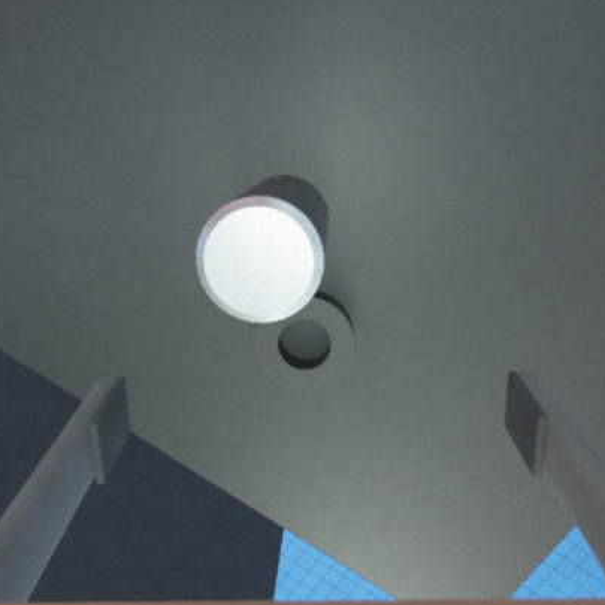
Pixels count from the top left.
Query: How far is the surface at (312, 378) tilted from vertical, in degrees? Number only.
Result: 90
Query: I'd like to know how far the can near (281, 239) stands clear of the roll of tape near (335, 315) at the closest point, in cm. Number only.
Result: 2
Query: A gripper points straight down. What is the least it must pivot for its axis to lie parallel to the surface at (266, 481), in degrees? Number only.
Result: 90
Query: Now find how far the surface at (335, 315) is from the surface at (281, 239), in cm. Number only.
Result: 13
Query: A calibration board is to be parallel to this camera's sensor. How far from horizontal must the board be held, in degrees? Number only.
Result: 15
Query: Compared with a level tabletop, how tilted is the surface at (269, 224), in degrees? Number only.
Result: 0
